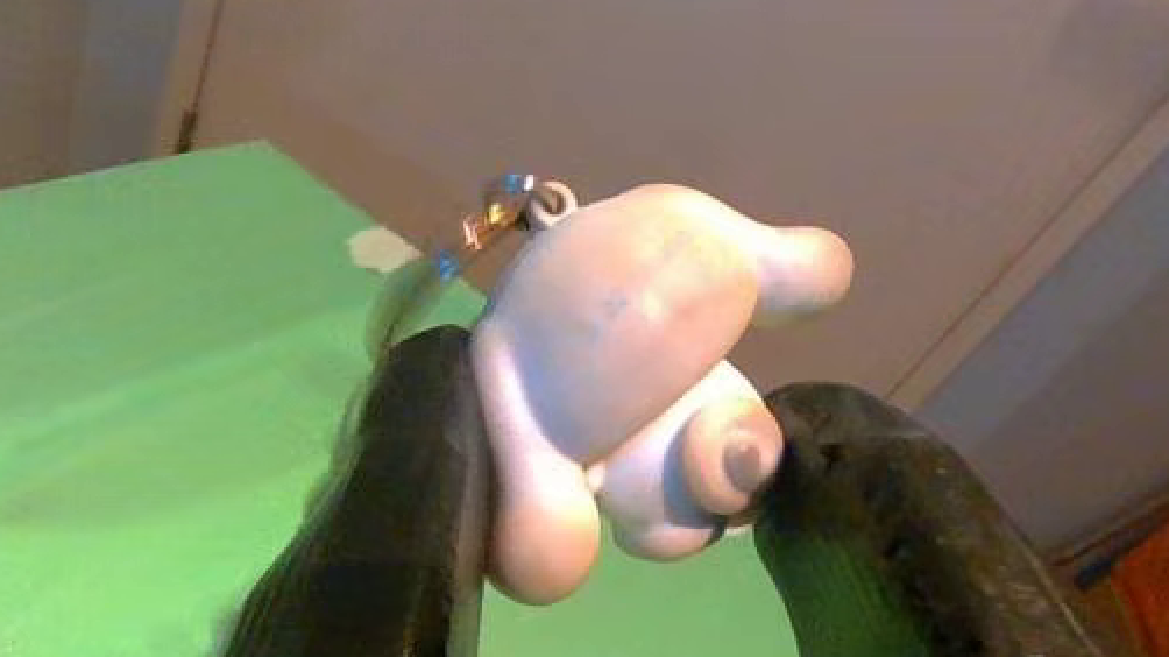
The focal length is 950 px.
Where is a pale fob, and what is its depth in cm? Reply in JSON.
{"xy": [615, 404], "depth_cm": 8.6}
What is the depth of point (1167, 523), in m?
0.945
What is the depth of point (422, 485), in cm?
7.0
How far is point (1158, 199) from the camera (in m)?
0.810
